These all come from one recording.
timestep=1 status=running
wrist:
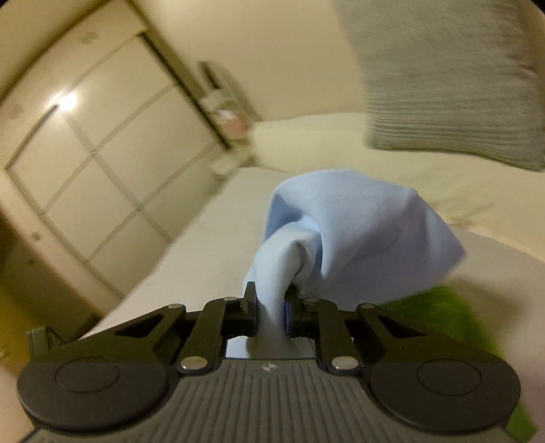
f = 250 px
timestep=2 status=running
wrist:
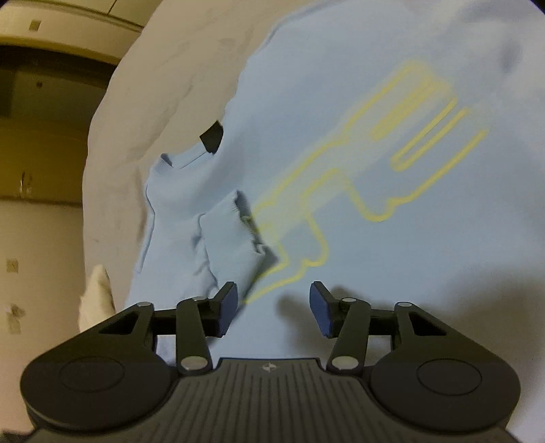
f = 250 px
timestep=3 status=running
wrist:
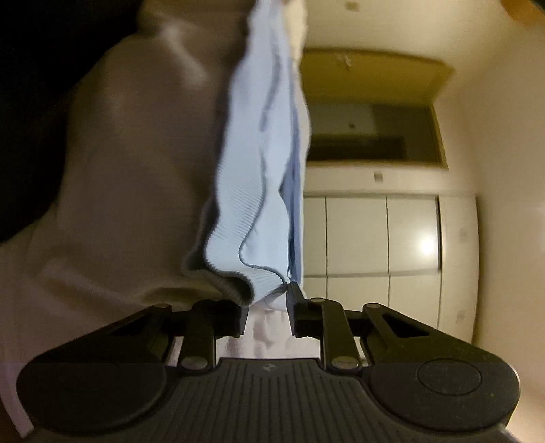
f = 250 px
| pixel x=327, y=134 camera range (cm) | 254 |
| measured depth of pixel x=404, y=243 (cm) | 199 |
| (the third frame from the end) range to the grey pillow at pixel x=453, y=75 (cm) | 25 |
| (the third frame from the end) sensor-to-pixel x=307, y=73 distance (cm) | 76 |
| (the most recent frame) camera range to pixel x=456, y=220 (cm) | 198 |
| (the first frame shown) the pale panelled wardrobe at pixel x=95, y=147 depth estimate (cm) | 164 |
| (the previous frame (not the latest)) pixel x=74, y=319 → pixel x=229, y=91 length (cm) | 165 |
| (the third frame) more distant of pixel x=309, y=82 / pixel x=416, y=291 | pixel x=309, y=82 |
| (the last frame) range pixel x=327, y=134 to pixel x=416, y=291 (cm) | 180 |
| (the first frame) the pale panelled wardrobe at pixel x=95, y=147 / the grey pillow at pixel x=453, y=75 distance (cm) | 227 |
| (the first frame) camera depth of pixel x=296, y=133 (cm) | 87 |
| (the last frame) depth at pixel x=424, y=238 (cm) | 198 |
